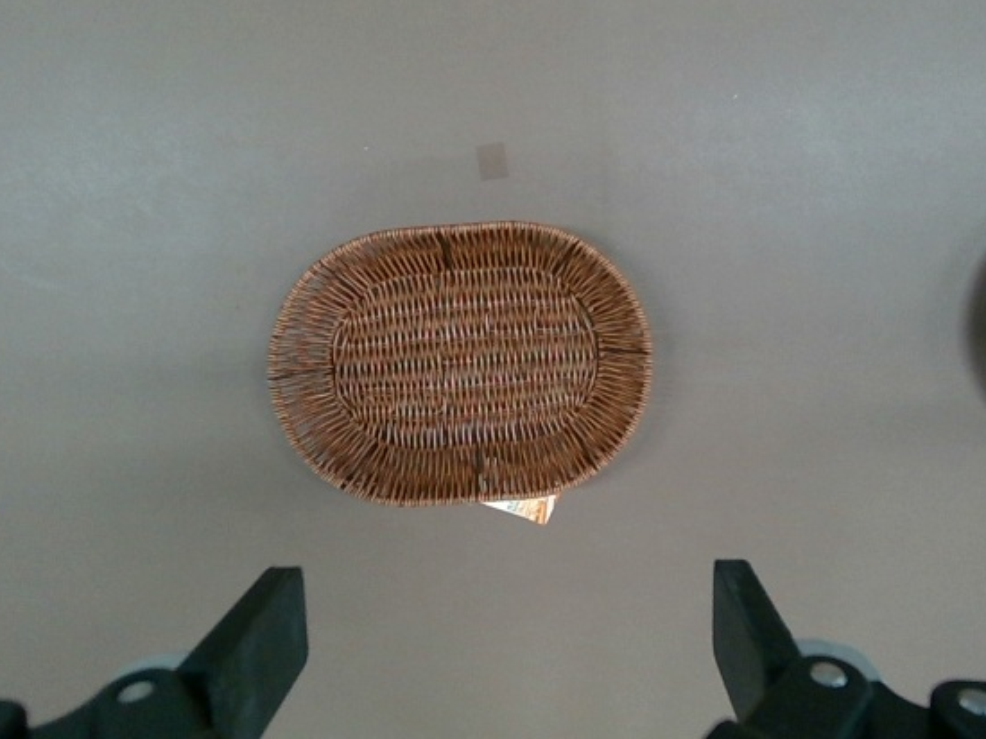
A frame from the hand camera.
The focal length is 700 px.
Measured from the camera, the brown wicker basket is 58.2 cm away.
